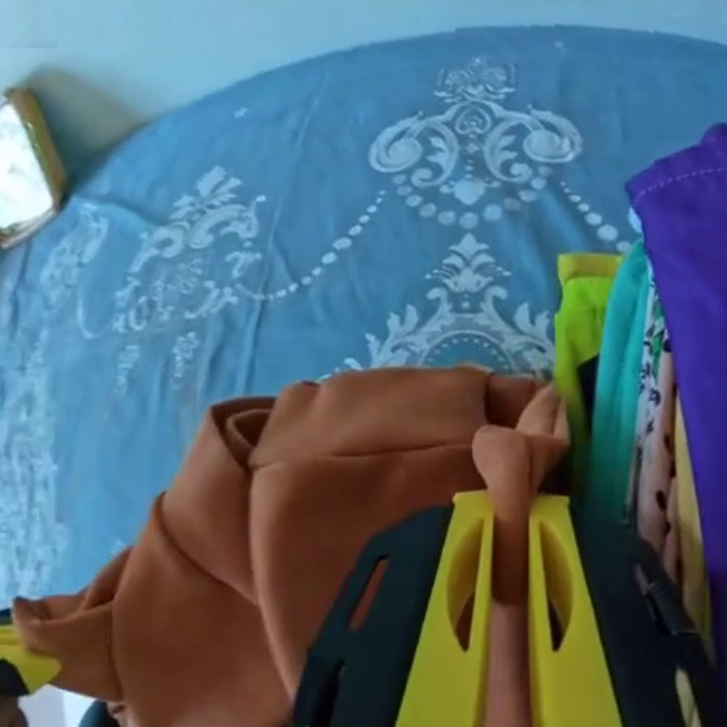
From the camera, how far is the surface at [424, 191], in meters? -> 0.575 m
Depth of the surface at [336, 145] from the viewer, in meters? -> 0.696 m
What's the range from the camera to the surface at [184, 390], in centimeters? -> 59.3 cm
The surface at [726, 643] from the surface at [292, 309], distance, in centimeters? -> 54.8 cm
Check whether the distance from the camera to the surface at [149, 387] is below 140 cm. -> yes
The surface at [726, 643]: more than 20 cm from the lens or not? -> no
